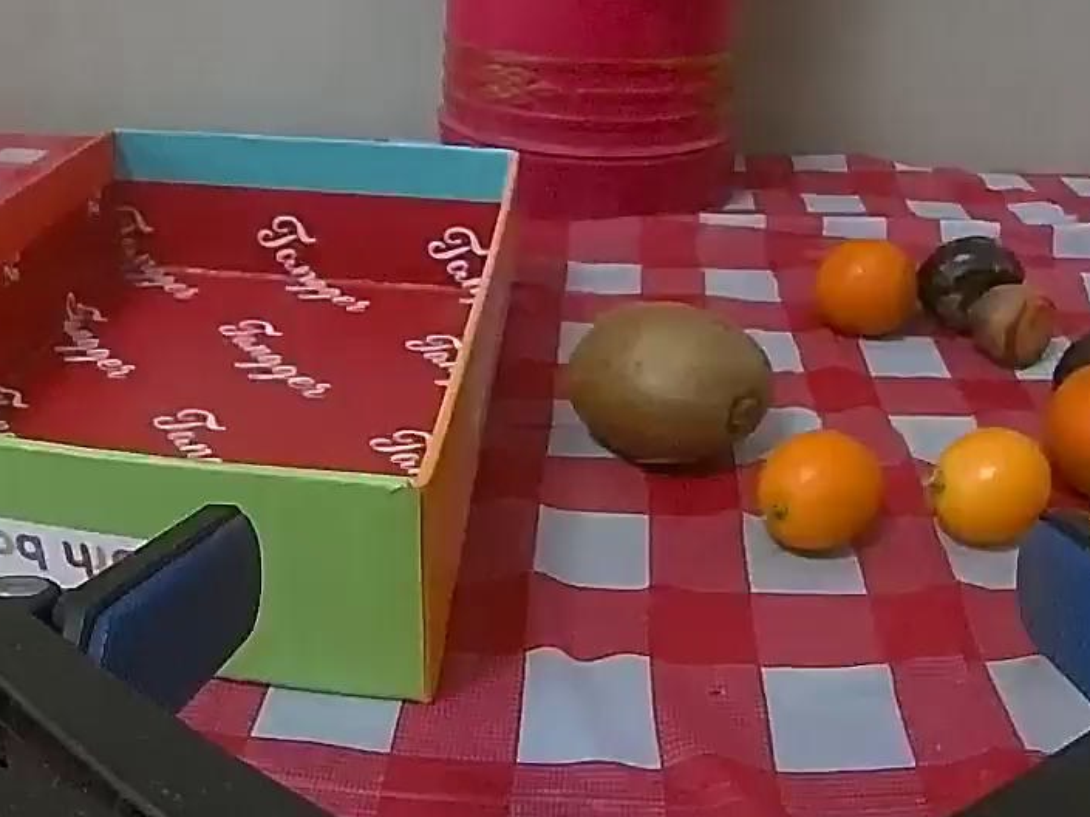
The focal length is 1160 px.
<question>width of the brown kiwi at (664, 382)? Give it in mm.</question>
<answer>61</answer>
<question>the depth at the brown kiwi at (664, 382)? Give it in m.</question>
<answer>0.331</answer>
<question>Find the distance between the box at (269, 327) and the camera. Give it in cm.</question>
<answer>40.9</answer>
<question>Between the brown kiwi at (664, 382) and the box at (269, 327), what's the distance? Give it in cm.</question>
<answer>16.3</answer>
